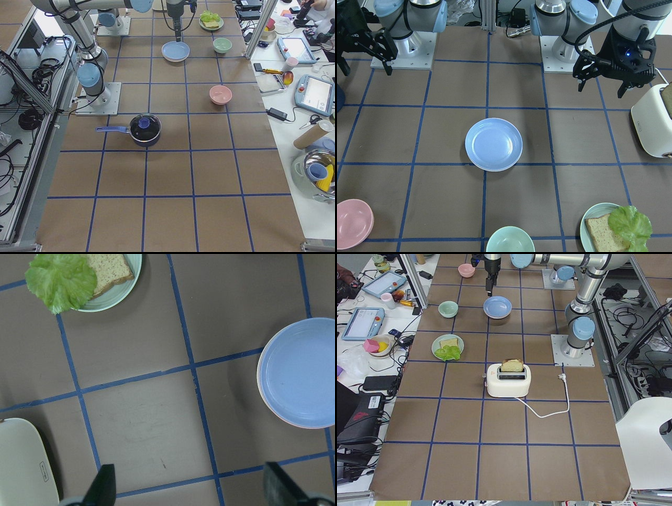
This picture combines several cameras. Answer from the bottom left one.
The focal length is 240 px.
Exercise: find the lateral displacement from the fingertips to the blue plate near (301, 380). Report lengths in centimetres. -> right 24.8 cm
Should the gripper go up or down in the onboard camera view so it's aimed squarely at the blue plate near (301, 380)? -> up
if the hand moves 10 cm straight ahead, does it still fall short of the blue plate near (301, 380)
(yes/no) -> yes
